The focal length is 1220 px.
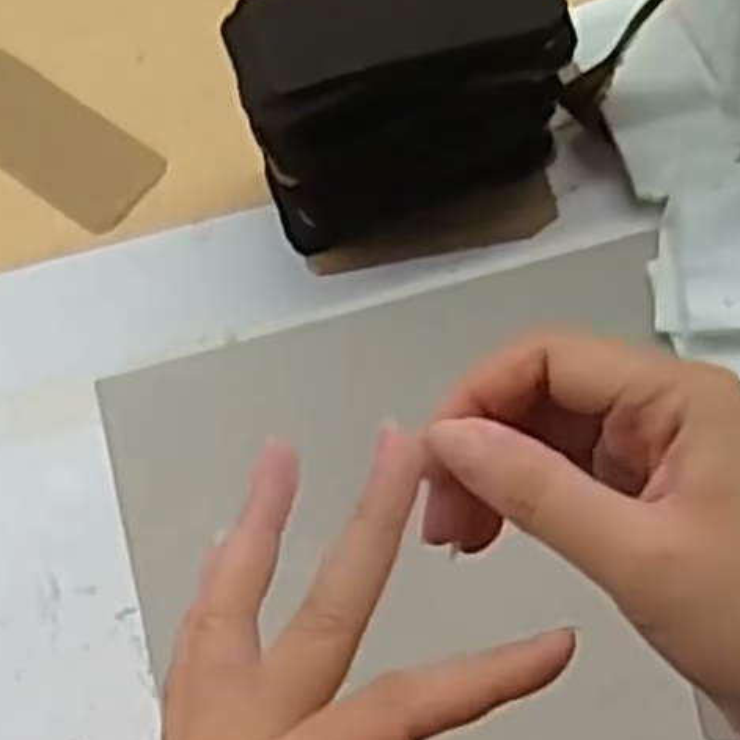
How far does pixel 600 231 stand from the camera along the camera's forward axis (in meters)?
0.766

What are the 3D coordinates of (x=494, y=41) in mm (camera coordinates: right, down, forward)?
(70, -185, 680)

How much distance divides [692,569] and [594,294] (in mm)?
484

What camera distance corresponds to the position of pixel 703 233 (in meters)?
0.730

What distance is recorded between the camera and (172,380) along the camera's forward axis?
2.462 ft

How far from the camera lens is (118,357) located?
2.498 ft

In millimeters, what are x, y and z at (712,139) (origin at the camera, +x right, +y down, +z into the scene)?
(212, -143, 751)

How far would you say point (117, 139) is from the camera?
81.0cm

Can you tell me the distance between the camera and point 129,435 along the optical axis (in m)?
0.745

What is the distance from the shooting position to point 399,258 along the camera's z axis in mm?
767

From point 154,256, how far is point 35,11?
8.84 inches

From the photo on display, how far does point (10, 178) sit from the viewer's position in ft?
2.655

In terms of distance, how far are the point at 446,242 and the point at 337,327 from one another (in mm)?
91

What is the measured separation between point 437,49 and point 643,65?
18.4 centimetres

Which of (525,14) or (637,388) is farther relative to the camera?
(525,14)

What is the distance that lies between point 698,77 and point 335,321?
0.286 meters

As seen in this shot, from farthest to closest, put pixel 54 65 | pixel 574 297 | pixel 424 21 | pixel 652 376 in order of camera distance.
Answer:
pixel 54 65
pixel 574 297
pixel 424 21
pixel 652 376

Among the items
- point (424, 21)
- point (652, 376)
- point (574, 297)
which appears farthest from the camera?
point (574, 297)

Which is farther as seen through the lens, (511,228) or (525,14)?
(511,228)

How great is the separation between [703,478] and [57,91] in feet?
2.114

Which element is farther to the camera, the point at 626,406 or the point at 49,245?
the point at 49,245

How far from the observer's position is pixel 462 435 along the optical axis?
309 millimetres

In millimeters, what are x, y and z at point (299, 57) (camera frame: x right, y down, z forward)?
(-39, -173, 665)
